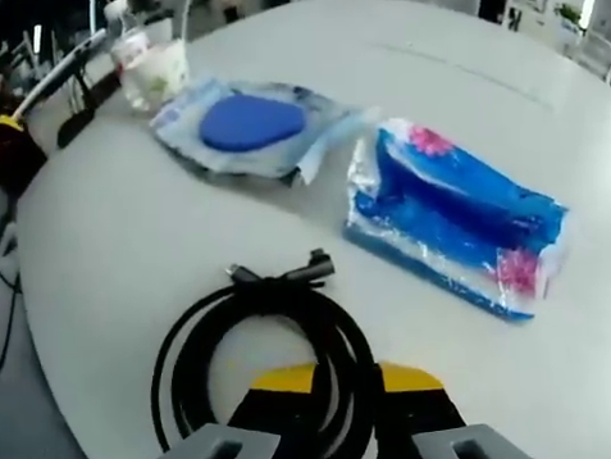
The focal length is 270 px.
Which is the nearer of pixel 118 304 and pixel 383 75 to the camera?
pixel 118 304

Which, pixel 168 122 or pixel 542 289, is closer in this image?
pixel 542 289

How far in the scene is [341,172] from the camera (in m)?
0.19

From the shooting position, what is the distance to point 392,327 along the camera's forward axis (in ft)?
0.41

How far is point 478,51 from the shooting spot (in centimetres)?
32.3

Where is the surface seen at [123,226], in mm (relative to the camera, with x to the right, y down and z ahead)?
(-155, -5, 192)

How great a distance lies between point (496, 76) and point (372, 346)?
15.41 inches

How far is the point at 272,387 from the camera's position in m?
0.08

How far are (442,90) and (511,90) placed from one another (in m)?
0.12

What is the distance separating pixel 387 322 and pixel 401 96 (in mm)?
219

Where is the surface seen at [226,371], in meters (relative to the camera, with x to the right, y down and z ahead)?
(-0.043, 0.072, 0.123)

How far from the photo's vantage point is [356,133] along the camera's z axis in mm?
208

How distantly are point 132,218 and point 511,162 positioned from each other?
322 mm

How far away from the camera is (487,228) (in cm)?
13.1

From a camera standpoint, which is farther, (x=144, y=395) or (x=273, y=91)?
(x=273, y=91)

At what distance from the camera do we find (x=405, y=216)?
14.9cm

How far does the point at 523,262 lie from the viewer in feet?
0.40
